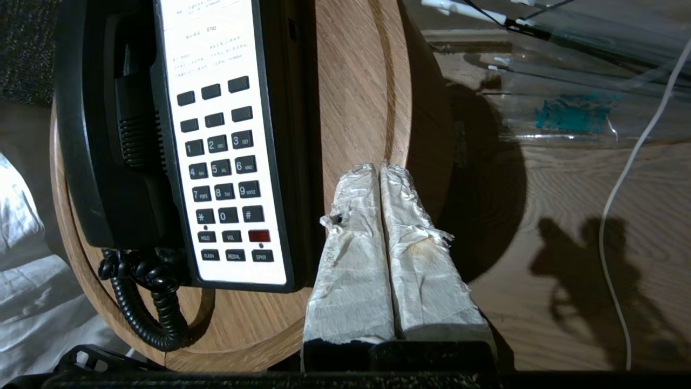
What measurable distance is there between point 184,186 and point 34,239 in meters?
0.45

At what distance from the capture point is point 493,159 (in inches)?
28.46

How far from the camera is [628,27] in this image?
1.543ft

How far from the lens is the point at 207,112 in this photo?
0.22 m

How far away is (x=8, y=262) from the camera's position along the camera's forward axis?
48.9cm

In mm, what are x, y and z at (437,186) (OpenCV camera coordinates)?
(71, -7, 280)

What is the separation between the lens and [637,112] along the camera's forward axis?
534 millimetres

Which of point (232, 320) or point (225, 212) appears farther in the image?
point (232, 320)

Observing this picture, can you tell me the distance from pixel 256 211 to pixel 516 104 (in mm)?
557

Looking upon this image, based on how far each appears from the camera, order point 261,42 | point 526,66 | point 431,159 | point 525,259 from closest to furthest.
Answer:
1. point 261,42
2. point 431,159
3. point 526,66
4. point 525,259

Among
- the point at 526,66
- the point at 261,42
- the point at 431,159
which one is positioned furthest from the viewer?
the point at 526,66

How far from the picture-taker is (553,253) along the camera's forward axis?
683 mm

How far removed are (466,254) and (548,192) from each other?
0.21 m

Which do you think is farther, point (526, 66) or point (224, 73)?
point (526, 66)

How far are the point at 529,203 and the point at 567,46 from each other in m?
0.31

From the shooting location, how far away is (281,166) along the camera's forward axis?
0.675 ft

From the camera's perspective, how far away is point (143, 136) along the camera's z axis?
0.24 metres

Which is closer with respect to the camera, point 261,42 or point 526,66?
point 261,42

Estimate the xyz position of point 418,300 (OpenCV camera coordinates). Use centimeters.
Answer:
(1.5, 2.3, 7.6)

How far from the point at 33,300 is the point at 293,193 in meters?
0.57

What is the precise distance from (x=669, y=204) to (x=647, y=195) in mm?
35

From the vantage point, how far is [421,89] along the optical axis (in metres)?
0.21

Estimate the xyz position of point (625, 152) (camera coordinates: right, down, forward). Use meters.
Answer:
(0.501, -0.078, 0.621)
